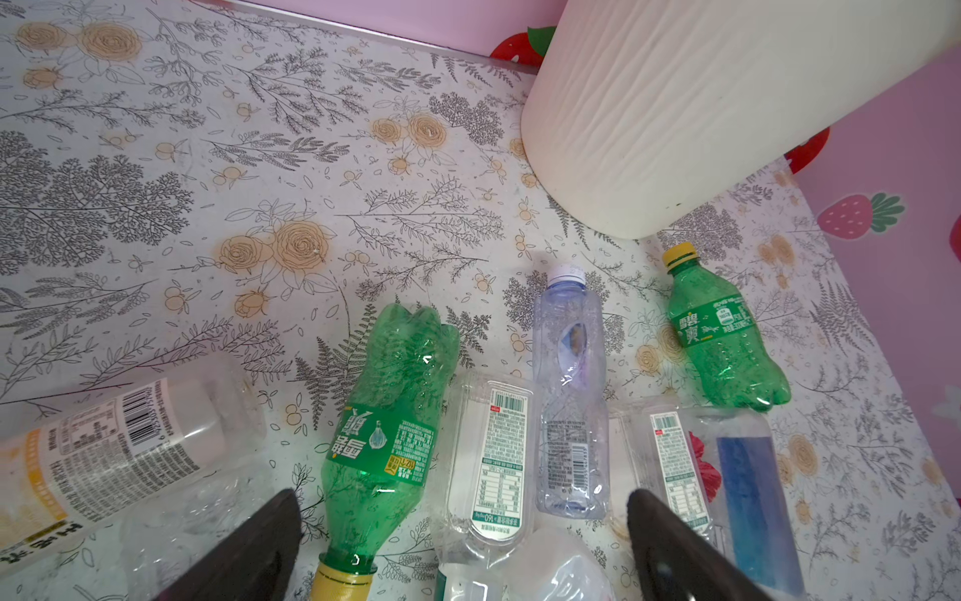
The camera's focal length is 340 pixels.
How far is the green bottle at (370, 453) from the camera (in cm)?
19.2
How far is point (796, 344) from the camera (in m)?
0.415
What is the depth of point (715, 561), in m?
0.066
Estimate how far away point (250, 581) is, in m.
0.073
